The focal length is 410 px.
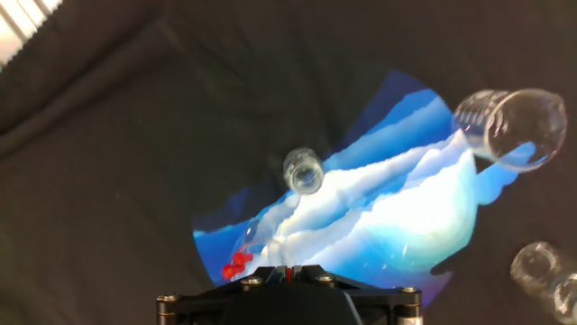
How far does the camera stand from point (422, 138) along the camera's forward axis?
50.5 cm

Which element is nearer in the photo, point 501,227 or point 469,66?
point 469,66

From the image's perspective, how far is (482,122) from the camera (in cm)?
41.9

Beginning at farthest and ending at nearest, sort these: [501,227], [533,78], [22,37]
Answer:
[501,227] > [533,78] > [22,37]

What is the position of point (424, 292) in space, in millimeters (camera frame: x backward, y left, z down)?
(-550, -178, 166)

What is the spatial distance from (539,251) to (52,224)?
629 mm

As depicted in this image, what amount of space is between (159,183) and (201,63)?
15.6cm

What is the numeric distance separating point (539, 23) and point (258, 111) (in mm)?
348

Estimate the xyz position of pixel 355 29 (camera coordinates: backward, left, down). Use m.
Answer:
(-0.474, -0.074, -0.161)

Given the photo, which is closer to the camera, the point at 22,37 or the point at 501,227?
the point at 22,37

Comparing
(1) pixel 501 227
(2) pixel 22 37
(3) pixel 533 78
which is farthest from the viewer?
(1) pixel 501 227

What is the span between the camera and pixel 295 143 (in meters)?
0.500

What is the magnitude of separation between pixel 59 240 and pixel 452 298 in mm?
519

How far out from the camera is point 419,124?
1.643 feet

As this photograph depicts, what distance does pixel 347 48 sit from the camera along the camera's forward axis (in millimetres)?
478

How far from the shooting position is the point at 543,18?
47.9cm

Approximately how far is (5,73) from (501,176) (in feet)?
2.002

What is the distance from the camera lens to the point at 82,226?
51.3 cm

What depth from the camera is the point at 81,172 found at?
499mm

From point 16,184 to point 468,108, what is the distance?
1.788 feet

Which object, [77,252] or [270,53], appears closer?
[270,53]

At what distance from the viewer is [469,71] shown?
0.489 m

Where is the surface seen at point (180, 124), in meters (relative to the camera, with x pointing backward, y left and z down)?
(-0.490, 0.134, -0.053)
